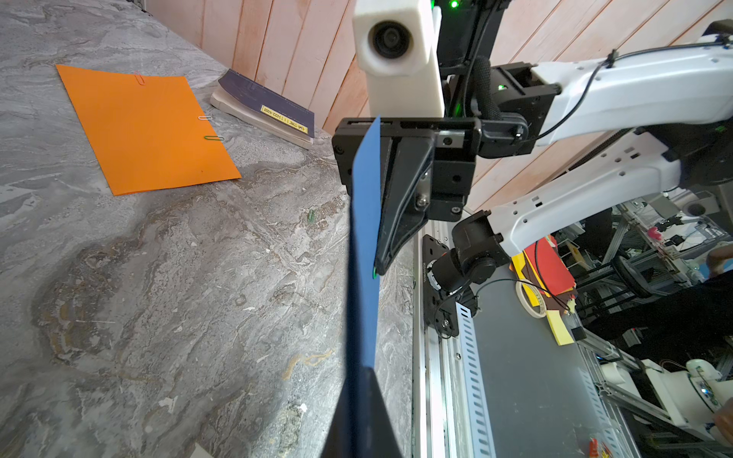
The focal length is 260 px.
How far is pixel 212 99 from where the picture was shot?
1.419 ft

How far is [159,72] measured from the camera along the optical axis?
16.60 inches

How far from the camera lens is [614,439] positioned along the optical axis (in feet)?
1.652

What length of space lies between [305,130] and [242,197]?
0.209 meters

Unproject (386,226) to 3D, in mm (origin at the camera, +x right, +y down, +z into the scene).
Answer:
(14, -4, 140)

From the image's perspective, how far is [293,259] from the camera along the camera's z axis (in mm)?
361

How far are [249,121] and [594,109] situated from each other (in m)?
0.479

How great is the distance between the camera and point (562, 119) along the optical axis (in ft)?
0.786

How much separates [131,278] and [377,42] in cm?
29.9

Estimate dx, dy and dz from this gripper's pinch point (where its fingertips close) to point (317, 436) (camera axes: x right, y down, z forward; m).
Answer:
(-0.044, 0.144, 0.168)

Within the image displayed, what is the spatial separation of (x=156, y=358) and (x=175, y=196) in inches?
7.16

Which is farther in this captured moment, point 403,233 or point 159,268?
point 159,268

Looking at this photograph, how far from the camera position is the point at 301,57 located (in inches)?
22.14

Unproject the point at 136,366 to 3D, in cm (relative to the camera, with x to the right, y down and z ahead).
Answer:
(-19.5, 10.8, 22.4)

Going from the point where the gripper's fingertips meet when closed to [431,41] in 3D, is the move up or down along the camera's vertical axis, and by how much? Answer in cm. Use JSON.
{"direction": "up", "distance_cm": 13.6}

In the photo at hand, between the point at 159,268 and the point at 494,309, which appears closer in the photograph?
the point at 159,268

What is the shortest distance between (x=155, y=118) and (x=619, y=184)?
62.4 cm

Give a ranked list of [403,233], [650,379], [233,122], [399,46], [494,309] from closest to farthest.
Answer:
[399,46], [403,233], [233,122], [494,309], [650,379]

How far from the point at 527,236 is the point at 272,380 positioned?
1.243ft

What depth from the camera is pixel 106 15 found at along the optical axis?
0.431 m

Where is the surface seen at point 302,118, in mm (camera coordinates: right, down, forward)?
(-119, -224, 533)

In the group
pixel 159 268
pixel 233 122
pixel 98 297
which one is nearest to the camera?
pixel 98 297

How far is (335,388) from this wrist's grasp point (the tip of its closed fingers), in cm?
23.5

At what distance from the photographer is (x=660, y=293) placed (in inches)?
70.87

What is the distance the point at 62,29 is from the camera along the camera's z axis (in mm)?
372

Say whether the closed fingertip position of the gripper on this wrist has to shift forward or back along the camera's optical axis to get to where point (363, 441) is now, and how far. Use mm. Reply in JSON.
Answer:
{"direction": "back", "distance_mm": 31}
